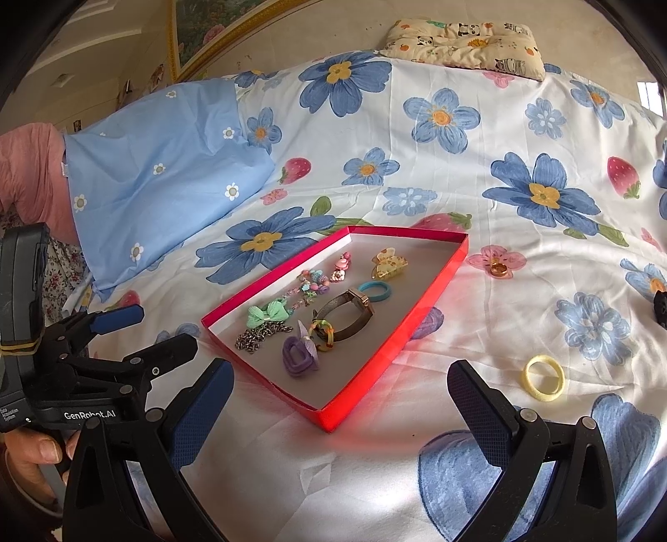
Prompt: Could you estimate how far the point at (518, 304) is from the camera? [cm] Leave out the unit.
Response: 21.8

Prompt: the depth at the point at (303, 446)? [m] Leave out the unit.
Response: 0.134

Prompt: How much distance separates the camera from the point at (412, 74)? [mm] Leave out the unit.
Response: 447

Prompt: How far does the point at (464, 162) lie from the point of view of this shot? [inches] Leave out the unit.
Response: 19.4

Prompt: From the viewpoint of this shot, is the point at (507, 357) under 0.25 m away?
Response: yes

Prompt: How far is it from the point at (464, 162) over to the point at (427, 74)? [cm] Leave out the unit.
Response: 24.1

